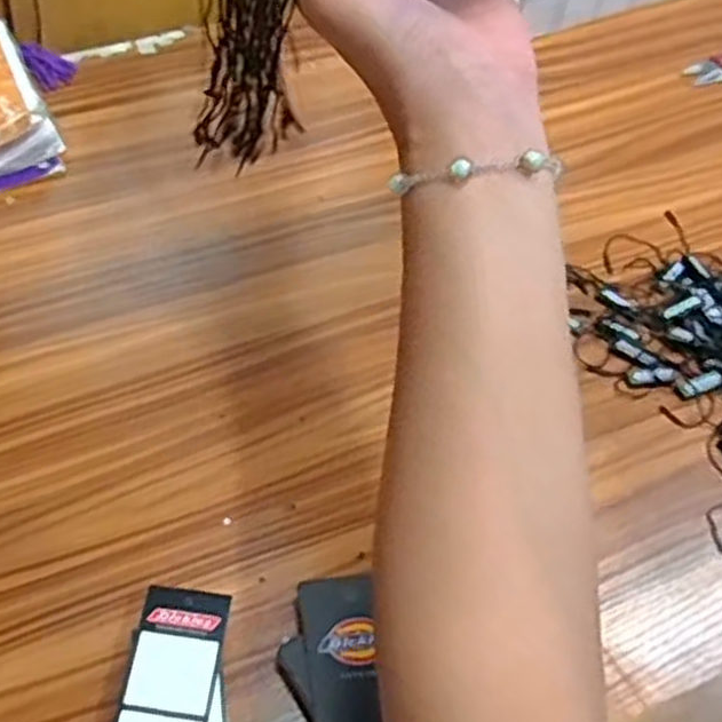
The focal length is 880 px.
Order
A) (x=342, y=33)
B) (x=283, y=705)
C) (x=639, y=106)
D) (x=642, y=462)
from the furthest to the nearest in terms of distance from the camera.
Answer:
(x=639, y=106) > (x=642, y=462) > (x=283, y=705) > (x=342, y=33)

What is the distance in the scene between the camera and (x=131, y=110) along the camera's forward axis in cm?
63.7

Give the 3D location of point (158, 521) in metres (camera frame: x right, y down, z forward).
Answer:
(-0.103, 0.081, 0.441)

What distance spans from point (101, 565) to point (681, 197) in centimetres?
44.9

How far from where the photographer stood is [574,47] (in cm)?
71.9

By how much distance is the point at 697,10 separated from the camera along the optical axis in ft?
2.506

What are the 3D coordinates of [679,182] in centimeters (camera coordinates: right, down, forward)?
(21.9, -12.4, 63.1)

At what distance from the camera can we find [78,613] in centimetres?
40.7

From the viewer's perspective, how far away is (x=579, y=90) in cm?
68.8

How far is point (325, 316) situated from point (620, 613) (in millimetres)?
228

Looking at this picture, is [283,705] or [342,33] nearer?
[342,33]

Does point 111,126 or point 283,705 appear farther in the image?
point 111,126

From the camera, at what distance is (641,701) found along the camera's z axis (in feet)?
1.338

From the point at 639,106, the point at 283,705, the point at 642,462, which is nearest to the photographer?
the point at 283,705

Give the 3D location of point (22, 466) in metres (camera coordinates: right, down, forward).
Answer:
(-0.178, 0.055, 0.452)

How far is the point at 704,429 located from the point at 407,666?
28.5cm

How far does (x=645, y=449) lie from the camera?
1.632 ft

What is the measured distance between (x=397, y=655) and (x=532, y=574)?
5.1cm

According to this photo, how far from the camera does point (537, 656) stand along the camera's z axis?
0.278 meters

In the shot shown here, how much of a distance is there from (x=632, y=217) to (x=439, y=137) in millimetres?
341

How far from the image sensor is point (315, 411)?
1.606ft

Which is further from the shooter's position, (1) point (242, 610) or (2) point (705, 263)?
(2) point (705, 263)

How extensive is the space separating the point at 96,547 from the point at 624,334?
12.73 inches
